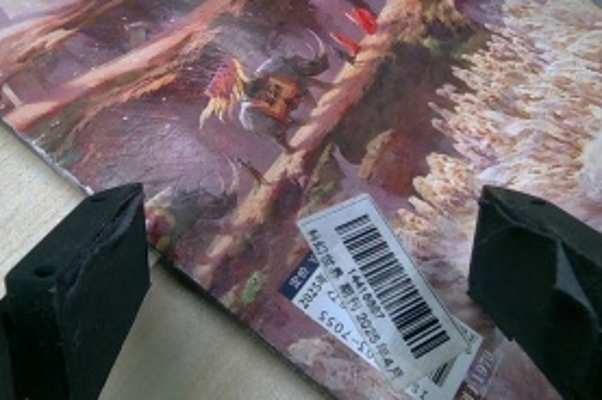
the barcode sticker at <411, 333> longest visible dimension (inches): 1.6
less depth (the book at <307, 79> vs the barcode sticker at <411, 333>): barcode sticker
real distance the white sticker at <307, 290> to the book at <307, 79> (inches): 2.3
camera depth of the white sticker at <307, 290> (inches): 3.9
